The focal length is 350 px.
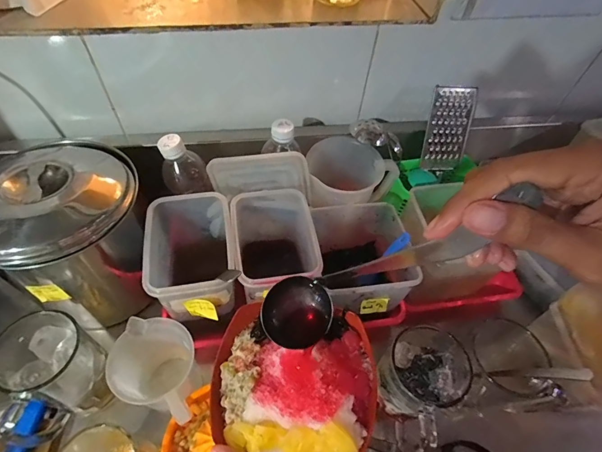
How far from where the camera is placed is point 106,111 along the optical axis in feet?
1.749

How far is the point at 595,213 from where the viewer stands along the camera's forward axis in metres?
0.160

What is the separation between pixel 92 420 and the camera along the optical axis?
47.5 cm

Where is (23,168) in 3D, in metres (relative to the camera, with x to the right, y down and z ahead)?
(-0.336, -0.069, 0.412)

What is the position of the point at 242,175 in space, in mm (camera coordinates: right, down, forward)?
(-85, -73, 501)

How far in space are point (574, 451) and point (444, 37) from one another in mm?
730

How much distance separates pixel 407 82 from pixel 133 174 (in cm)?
45.4

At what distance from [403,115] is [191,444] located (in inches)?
23.65

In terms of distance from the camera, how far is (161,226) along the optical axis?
48.6 cm

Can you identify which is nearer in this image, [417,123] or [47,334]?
[47,334]

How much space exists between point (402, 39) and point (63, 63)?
48.1 centimetres

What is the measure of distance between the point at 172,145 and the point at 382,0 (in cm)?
40.5

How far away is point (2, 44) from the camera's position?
1.410ft

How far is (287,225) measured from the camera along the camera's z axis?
20.99 inches

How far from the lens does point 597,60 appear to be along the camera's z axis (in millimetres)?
705

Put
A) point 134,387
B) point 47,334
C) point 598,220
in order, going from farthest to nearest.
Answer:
point 134,387 > point 47,334 > point 598,220

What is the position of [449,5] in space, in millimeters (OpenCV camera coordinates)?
(204, -304, 483)

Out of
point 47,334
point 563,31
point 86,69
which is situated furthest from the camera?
point 563,31

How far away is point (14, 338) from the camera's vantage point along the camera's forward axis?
560 millimetres

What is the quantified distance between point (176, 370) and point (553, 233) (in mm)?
473

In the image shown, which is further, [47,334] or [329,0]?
[329,0]

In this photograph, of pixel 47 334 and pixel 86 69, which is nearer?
pixel 47 334

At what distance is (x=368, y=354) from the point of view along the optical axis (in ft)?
1.256
